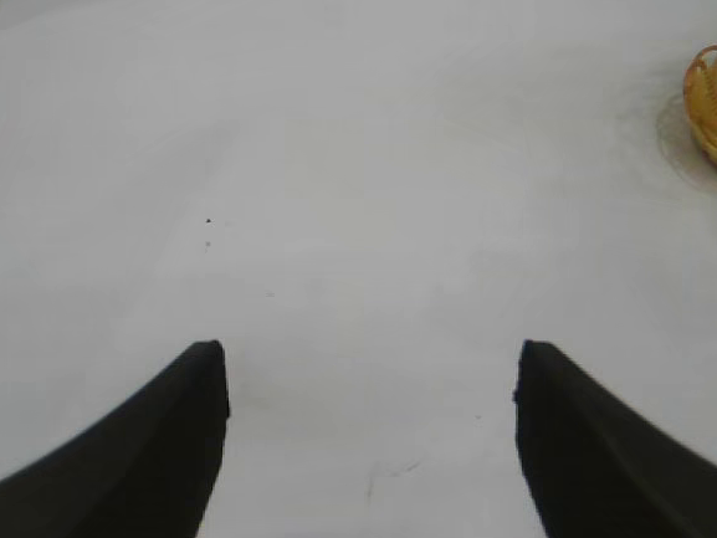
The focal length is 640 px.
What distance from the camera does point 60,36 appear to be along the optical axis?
0.54 metres

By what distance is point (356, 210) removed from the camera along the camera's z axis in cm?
42.6

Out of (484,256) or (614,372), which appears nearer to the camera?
(614,372)

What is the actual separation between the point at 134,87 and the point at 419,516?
37.5cm

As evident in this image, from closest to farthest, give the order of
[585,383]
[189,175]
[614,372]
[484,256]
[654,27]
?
[585,383]
[614,372]
[484,256]
[189,175]
[654,27]

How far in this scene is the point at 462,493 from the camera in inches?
12.90

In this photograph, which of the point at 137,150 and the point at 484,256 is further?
the point at 137,150

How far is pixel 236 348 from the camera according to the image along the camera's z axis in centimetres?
37.5

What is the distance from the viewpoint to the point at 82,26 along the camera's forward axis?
0.54 meters

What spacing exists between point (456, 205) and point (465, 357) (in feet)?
0.36

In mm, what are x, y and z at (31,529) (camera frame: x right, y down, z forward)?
(-31, 25, 64)

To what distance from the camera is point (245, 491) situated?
0.33m

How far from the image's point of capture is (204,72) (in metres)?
0.50

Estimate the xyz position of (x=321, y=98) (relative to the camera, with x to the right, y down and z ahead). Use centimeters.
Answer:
(-2.8, -12.9, 48.4)

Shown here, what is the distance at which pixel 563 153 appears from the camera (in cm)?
44.5

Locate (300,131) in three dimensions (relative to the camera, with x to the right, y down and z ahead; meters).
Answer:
(-0.043, -0.101, 0.467)

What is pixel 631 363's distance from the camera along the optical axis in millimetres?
360

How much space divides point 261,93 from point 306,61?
0.05 meters

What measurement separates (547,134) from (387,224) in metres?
0.14

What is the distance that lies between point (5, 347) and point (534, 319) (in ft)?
1.01

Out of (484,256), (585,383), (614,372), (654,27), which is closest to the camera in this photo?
(585,383)

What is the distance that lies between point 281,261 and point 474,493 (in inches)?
6.97

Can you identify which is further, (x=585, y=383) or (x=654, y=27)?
(x=654, y=27)
